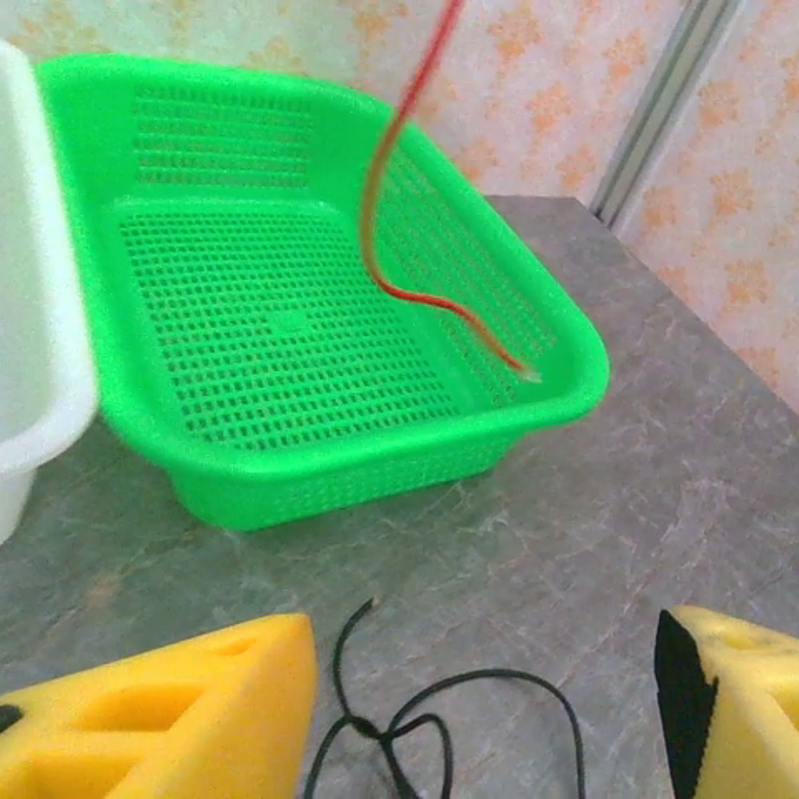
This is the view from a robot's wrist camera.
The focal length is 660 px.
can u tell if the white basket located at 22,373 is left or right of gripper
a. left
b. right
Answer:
a
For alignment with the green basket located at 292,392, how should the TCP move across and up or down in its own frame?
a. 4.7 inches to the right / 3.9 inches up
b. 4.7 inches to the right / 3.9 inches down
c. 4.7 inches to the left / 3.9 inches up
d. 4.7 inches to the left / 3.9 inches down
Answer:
d
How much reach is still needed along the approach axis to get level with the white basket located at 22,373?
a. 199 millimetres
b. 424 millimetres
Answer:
a
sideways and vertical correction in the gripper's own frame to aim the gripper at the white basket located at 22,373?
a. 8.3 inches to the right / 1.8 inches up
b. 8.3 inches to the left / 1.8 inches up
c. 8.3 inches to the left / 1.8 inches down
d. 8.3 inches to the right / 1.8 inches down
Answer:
c
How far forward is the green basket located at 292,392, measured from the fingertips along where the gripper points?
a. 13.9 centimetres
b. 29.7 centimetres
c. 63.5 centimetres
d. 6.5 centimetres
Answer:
b
